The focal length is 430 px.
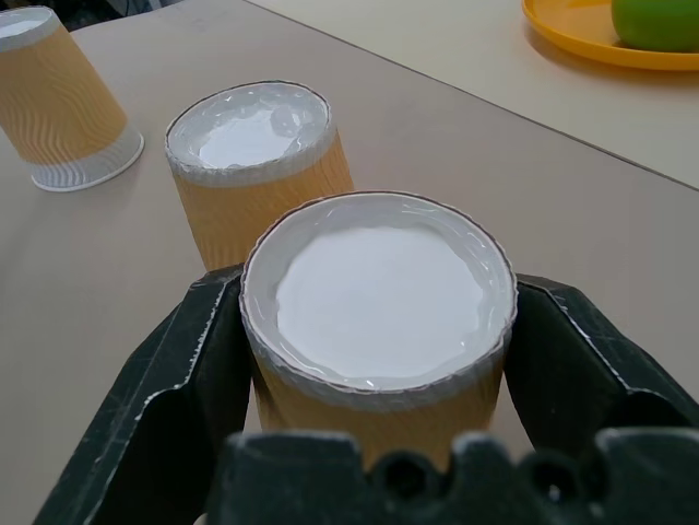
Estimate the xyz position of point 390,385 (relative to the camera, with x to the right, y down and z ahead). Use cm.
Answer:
(0.8, 2.0, 6.9)

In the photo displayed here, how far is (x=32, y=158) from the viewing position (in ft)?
0.86

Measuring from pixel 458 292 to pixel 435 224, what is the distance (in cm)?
1.9

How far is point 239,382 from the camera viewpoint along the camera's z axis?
3.04 inches

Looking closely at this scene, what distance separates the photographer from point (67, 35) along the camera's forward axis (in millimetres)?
254

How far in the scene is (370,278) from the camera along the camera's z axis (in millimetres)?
88

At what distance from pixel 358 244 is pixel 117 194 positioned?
0.24 meters

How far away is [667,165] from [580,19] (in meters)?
0.19

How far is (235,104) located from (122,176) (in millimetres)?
177

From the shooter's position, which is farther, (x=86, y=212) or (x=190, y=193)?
(x=86, y=212)

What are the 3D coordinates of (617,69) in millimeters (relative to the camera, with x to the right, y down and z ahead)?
(208, -145, 321)

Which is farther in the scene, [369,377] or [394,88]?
[394,88]

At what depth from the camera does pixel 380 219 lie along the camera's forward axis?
0.10 m

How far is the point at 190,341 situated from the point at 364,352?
1.13 inches

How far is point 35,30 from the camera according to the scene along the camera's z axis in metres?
0.23

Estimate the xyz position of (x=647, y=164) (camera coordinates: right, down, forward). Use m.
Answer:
(0.175, -0.056, 0.244)

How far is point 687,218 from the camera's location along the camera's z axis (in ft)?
0.70

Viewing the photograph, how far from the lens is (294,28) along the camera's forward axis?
1.501ft

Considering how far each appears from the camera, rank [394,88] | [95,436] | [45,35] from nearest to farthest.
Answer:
[95,436] < [45,35] < [394,88]

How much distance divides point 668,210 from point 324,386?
23.1 centimetres

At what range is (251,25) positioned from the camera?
480 mm

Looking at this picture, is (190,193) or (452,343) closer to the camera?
(452,343)

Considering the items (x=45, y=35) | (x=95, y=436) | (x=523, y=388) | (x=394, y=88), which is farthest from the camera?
(x=394, y=88)
